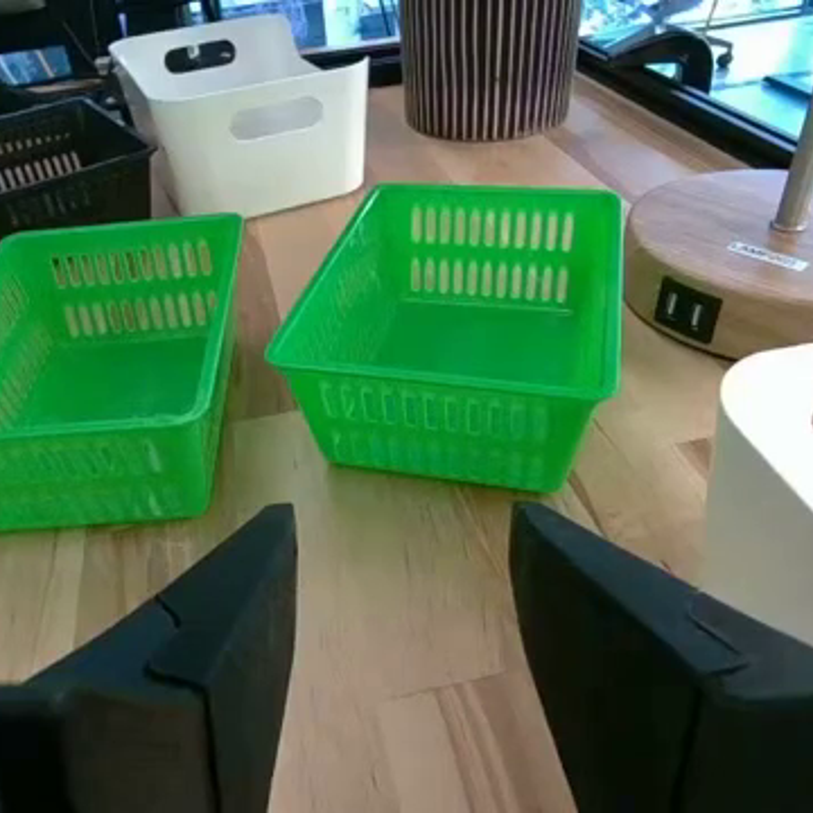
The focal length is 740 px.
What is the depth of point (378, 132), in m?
0.577
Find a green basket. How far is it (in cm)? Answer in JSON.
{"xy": [446, 342], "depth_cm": 34.3}
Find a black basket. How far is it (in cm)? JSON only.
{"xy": [39, 188], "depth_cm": 40.6}
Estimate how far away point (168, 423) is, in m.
0.225
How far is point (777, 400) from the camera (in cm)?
19.1
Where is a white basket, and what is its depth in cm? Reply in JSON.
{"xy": [254, 123], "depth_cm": 43.4}
